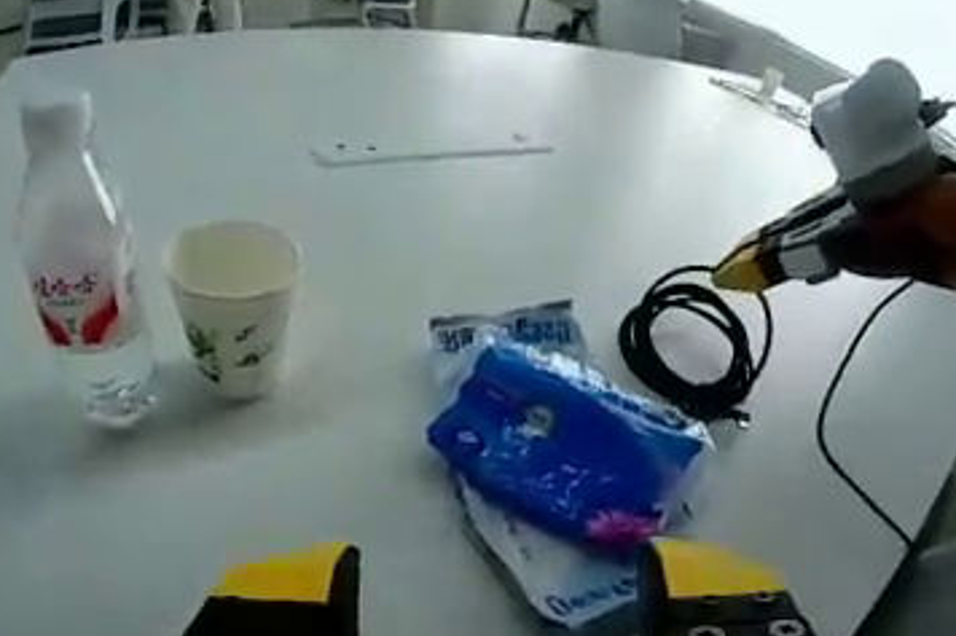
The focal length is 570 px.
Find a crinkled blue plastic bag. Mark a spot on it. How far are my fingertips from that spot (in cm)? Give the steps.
Where the fingertips would meet: pixel (489, 519), depth ≈ 12.4 cm
Crinkled blue plastic bag: pixel (581, 454), depth ≈ 28.6 cm
Ahead = object depth - fingertip depth = 28.6 - 12.4 = 16.2 cm
Right of the fingertips ≈ 4.5 cm
Down from the fingertips ≈ 2.9 cm
Total distance = sqrt(ahead^2 + right^2 + down^2) = sqrt(16.2^2 + 4.5^2 + 2.9^2) = 17.1 cm
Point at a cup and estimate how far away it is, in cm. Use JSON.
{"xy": [229, 267], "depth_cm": 28.9}
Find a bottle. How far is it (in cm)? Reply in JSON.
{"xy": [73, 232], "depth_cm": 18.5}
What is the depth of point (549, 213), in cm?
54.7
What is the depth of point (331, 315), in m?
0.363
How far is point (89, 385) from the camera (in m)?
0.228
